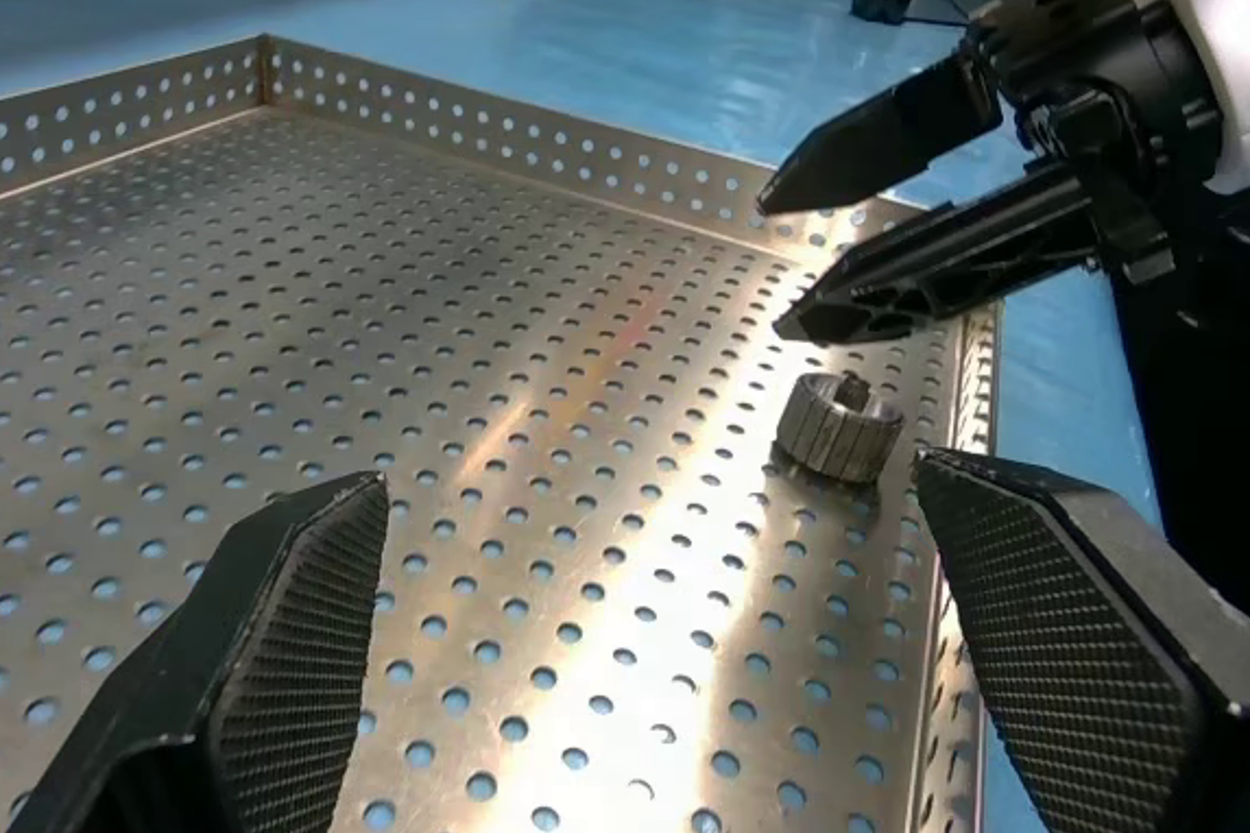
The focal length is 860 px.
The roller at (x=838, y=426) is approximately 1.3 in in width.
